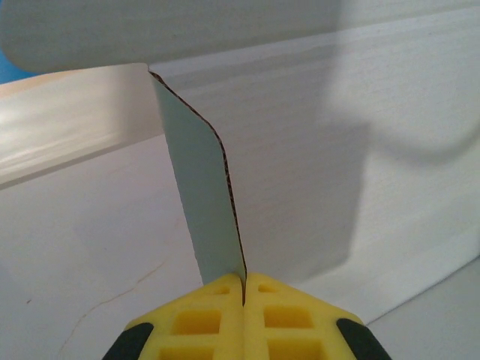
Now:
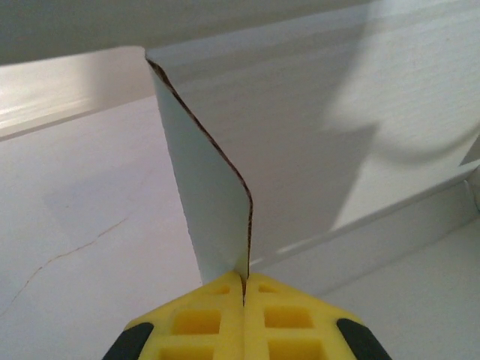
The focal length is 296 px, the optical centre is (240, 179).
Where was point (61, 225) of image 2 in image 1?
[101, 269]
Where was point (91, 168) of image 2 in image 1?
[125, 206]
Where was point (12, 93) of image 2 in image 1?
[51, 130]
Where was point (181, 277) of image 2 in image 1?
hidden
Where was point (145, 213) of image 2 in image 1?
[181, 258]
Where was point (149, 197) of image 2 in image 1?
[184, 240]
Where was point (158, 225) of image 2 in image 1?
[195, 271]
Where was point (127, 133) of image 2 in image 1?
[158, 169]
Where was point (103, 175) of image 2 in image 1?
[138, 215]
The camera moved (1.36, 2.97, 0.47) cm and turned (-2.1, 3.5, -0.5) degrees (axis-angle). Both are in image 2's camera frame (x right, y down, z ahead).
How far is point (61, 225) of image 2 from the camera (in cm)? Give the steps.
In image 1: (101, 269)
Lens distortion: small
Without the rotation = (101, 269) rotated by (2.1, -3.5, 0.5) degrees = (79, 259)
Disparity in y = 259 - 225 = 34 px
Pixels from centre = 259 - 179 = 80 px
Depth = (focal length * move down - pixels from centre * move ahead) / disparity = (296 * 2.97 - 80 * 0.47) / 34 = (879.12 - 37.6) / 34 = 841.52 / 34 = 24.8 cm
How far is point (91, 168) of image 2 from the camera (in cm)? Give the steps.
In image 1: (125, 206)
Lens distortion: small
Without the rotation = (125, 206) rotated by (2.1, -3.5, 0.5) degrees = (104, 195)
Disparity in y = 195 - 168 = 27 px
Pixels from centre = 195 - 179 = 16 px
Depth = (focal length * move down - pixels from centre * move ahead) / disparity = (296 * 2.97 - 16 * 0.47) / 27 = (879.12 - 7.52) / 27 = 871.6 / 27 = 32.3 cm
